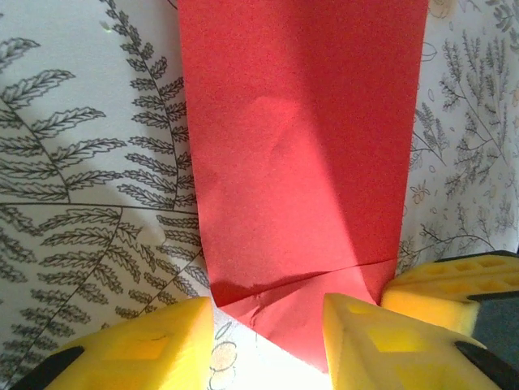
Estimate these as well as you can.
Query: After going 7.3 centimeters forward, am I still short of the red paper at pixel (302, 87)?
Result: no
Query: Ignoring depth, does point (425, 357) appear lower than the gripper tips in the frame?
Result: yes
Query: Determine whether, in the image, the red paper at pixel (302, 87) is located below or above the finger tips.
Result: above
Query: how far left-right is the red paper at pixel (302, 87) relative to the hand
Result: right by 1.1 centimeters
